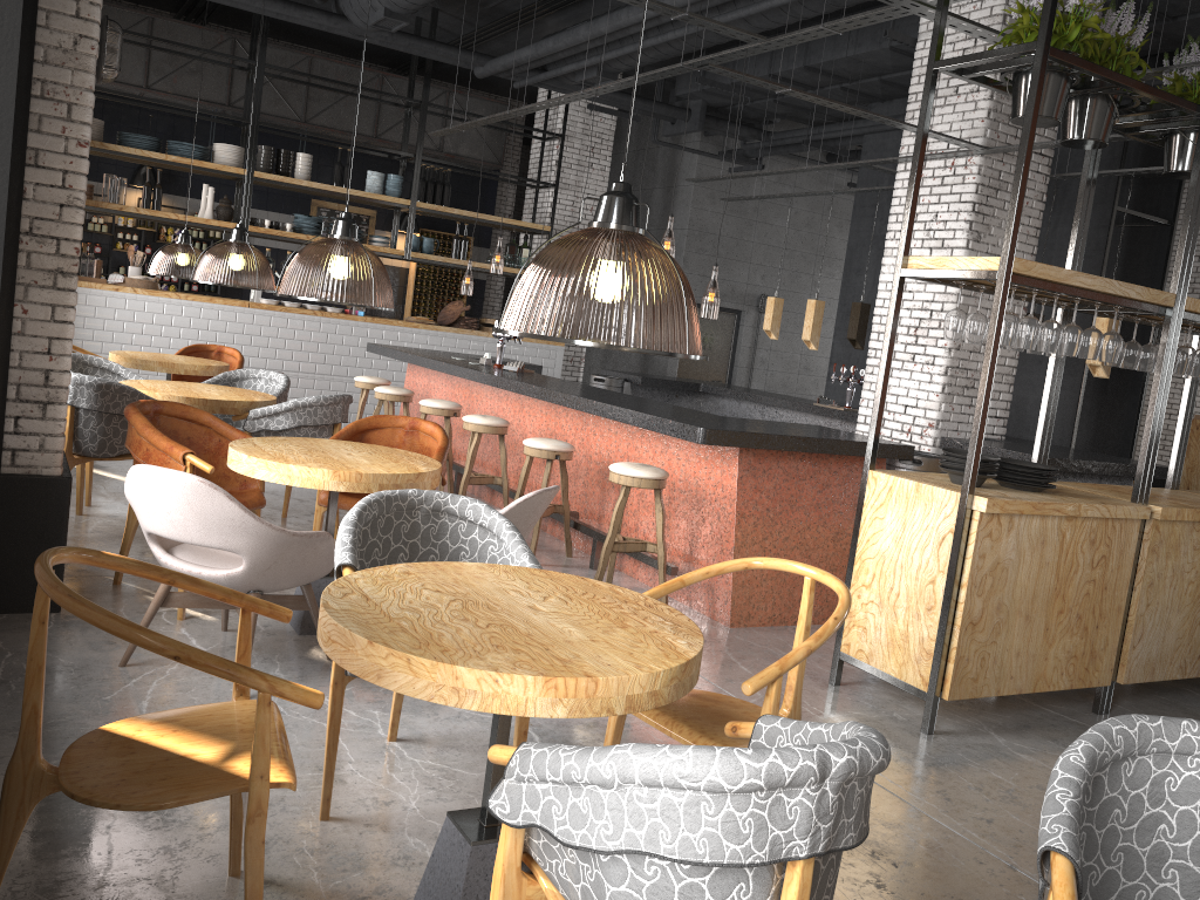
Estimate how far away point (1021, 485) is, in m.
4.859
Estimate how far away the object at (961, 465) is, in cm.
471.0
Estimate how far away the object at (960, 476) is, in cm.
471.2
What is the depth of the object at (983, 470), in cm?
471.0
